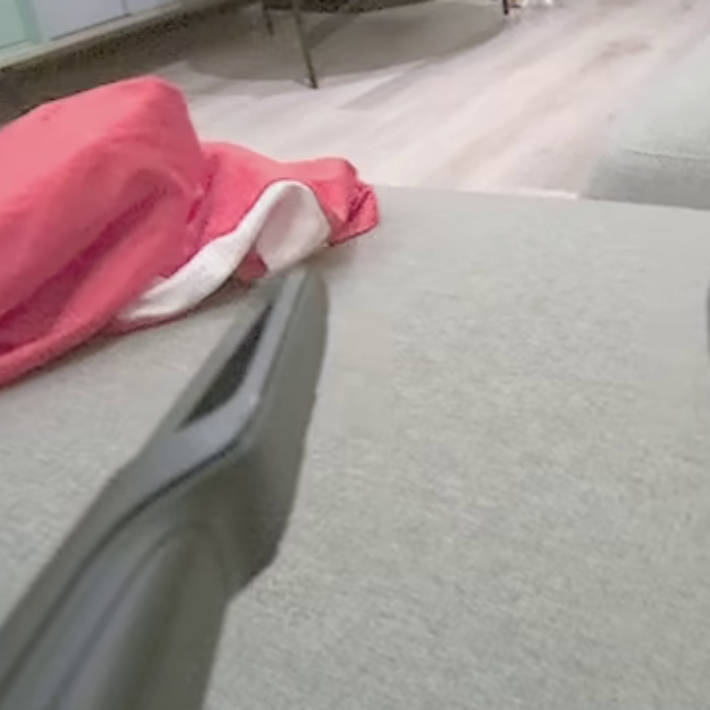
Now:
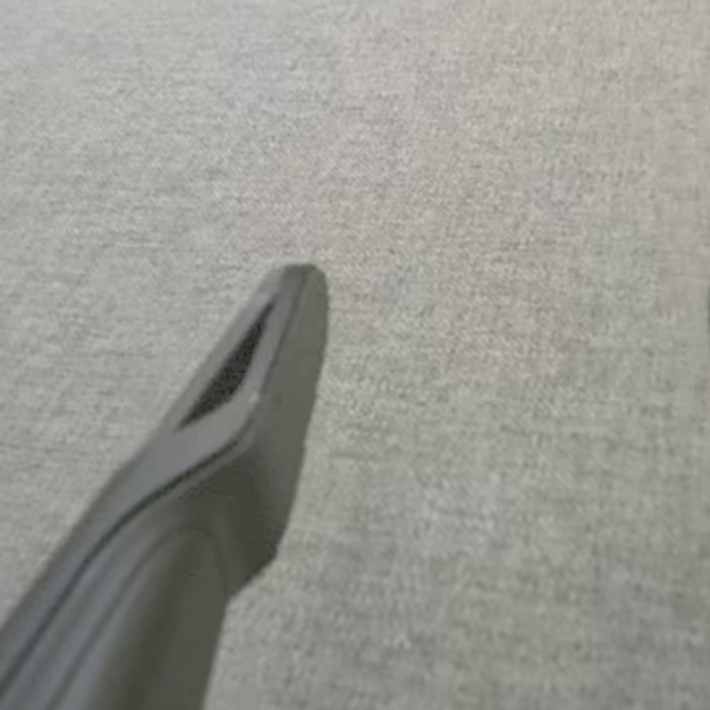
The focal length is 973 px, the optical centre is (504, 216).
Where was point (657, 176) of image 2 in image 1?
out of view
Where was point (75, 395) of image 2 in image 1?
out of view
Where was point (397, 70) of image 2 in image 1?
out of view
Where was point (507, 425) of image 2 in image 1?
out of view
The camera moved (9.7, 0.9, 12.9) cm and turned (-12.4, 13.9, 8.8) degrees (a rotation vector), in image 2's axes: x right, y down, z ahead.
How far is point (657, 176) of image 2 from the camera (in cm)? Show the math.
Match in image 1: out of view, so can't triangulate
Depth: about 16.5 cm
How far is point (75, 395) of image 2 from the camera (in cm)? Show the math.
Match in image 1: out of view, so can't triangulate
Depth: about 14.4 cm
